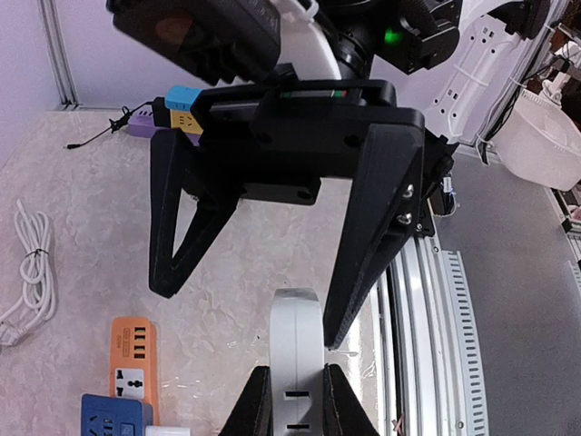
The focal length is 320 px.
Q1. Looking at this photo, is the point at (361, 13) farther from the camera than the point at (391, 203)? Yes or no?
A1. Yes.

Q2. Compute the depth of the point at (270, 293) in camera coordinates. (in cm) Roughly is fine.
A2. 41

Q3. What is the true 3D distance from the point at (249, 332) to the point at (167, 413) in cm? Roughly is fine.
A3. 14

